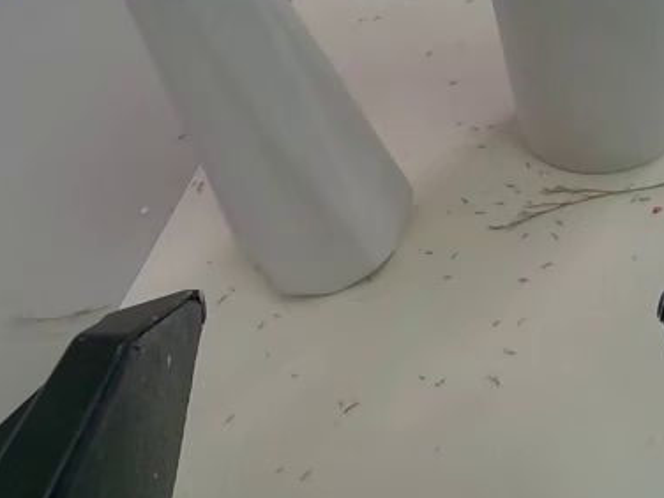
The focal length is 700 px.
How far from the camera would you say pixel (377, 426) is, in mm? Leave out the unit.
256
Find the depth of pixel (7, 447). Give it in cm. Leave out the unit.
6.6
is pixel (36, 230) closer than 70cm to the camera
Yes.
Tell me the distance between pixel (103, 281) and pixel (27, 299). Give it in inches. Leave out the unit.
2.0
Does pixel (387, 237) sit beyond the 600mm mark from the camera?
No.
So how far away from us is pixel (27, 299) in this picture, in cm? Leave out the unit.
38.0
